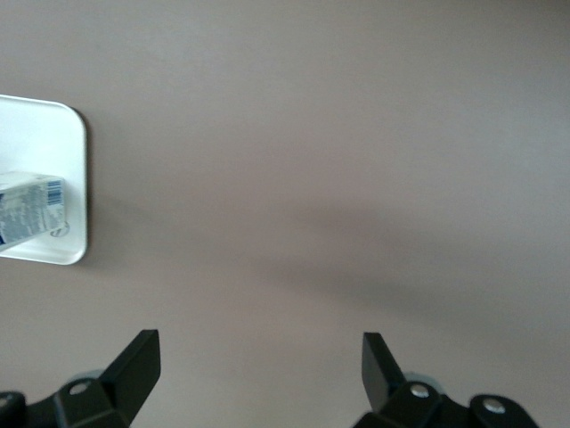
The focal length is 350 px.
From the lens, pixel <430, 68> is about 416 millimeters away.
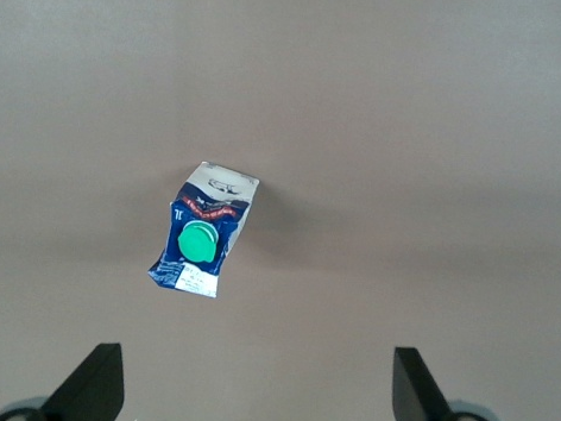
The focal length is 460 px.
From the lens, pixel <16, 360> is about 658 millimeters away.
